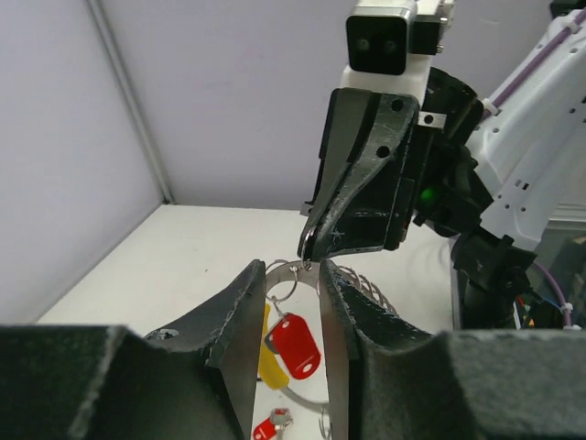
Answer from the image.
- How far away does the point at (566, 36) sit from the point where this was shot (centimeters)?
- 33.1 cm
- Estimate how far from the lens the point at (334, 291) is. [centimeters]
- 10.5 cm
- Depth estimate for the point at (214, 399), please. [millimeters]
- 61 mm
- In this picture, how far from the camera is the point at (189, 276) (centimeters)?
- 68.9 cm
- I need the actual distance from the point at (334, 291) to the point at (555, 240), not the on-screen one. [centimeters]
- 72.1 cm
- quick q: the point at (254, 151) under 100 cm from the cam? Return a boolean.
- true
